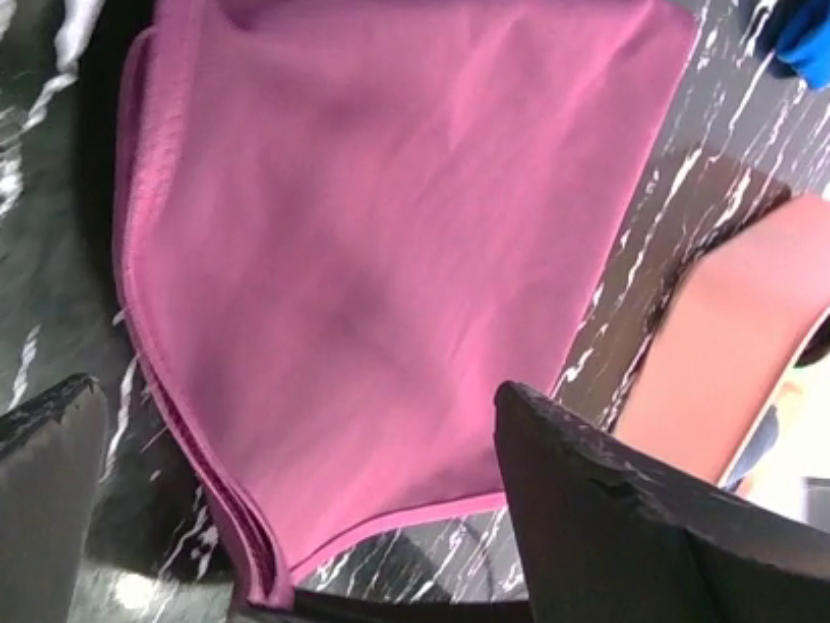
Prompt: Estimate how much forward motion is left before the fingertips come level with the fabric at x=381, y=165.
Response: 0.096 meters

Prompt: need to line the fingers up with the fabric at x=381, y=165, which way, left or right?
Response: right

